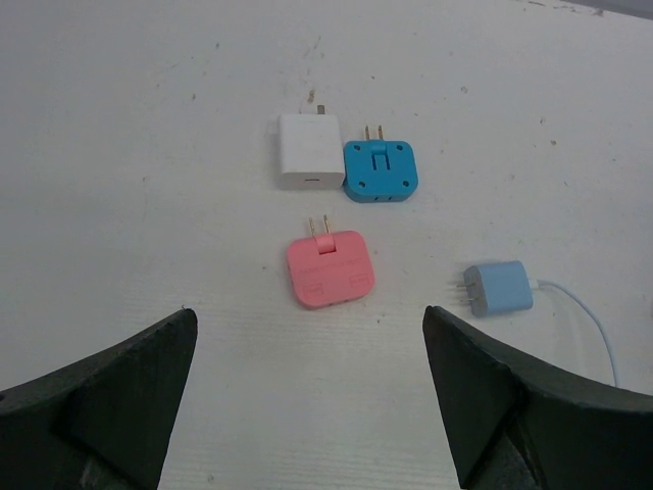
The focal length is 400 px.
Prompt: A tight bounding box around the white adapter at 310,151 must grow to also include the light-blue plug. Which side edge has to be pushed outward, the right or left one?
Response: right

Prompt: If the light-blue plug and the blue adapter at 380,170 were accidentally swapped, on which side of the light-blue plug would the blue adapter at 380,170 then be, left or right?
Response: right

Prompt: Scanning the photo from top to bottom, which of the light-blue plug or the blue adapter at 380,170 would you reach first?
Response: the blue adapter

